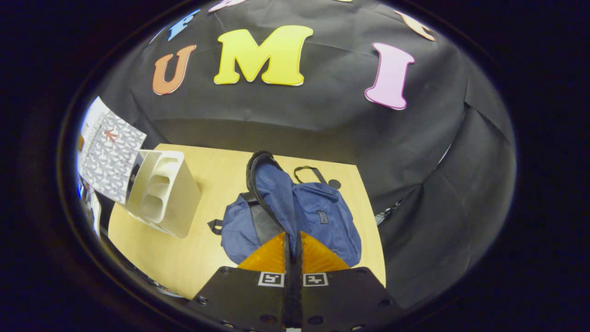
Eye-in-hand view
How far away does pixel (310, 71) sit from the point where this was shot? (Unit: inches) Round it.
roughly 14 inches
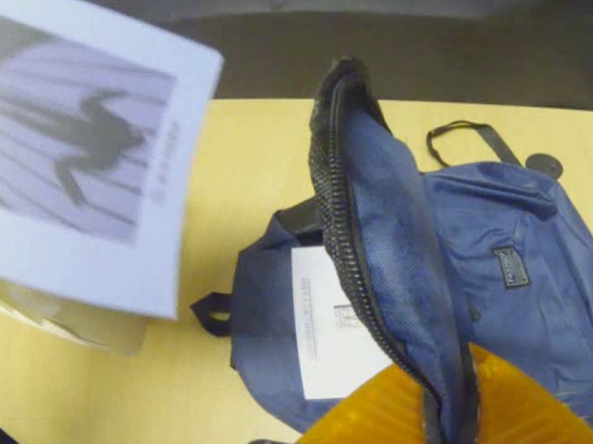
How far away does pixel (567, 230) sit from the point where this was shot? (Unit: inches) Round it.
roughly 12 inches
